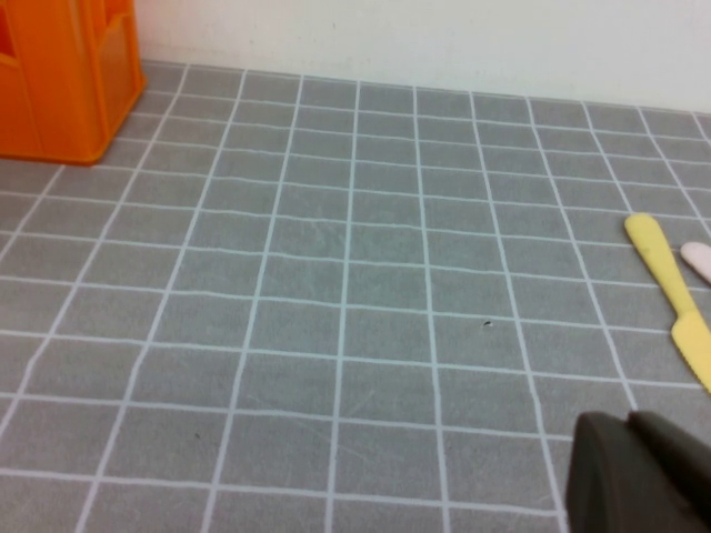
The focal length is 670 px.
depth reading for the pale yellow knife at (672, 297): 0.385 m
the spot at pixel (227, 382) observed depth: 0.319 m
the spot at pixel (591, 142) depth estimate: 0.508 m
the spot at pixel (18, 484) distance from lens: 0.273 m
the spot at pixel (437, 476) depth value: 0.292 m
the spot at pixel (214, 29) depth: 0.522 m
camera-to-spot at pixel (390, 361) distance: 0.337 m
